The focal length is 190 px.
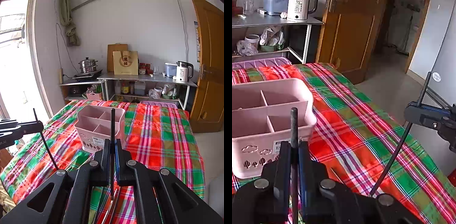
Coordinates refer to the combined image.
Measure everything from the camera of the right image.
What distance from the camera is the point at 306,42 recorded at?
131.5cm

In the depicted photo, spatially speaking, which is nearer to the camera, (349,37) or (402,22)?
(349,37)

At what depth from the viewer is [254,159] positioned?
278 millimetres

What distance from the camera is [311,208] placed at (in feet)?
0.240

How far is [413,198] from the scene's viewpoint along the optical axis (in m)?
0.363

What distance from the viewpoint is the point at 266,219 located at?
0.217ft

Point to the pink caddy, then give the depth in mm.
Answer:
(264, 123), 294 mm

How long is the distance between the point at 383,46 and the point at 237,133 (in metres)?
3.585

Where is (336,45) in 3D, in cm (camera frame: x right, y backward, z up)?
(-5.1, -155.8, 57.3)

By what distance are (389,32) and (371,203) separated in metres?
3.816

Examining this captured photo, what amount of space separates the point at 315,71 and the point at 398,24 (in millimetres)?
3449

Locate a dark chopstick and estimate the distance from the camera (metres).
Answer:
[294, 125], 0.121 metres

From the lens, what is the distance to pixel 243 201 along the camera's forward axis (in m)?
0.062

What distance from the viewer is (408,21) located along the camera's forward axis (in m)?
3.601

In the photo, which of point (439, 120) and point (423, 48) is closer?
point (439, 120)

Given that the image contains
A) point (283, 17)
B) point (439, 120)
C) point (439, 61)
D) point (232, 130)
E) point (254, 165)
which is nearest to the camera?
point (439, 120)

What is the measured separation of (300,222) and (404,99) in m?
2.209

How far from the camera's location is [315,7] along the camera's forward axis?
1164 mm

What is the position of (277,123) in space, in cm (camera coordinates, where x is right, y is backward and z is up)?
(-11.4, -31.0, -2.1)
